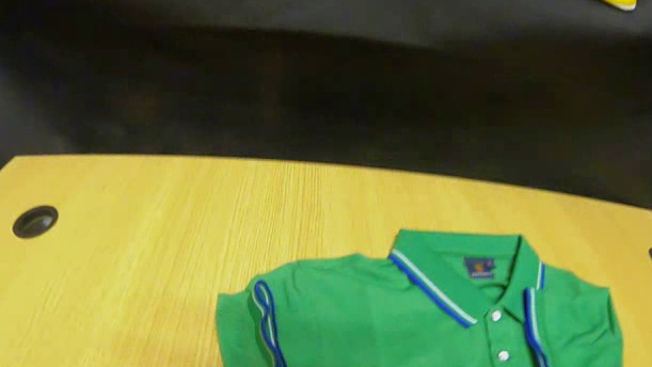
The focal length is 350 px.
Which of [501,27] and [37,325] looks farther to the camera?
[501,27]

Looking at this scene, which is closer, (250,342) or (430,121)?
(250,342)

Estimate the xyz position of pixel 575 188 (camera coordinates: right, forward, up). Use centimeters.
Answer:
(44.0, 48.6, 0.8)

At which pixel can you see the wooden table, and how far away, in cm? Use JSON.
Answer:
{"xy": [96, 294], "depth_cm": 21.6}

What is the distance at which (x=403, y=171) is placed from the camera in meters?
0.444

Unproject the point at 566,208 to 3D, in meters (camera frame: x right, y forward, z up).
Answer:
(0.349, 0.407, -0.027)

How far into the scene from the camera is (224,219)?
30.7 centimetres

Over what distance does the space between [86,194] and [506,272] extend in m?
0.448

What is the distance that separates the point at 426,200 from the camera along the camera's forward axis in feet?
1.248

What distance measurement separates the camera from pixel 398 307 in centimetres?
24.8

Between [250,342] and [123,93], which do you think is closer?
[250,342]

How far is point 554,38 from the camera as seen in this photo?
12.10 inches

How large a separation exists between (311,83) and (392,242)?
0.202m

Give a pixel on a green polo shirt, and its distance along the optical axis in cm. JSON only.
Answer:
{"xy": [406, 348], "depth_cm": 21.6}

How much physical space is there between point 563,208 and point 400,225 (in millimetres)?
278

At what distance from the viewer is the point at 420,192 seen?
0.392 metres

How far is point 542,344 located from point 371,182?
26.5 centimetres

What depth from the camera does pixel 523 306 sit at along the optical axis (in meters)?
0.250

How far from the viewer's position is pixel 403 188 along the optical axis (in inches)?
15.49
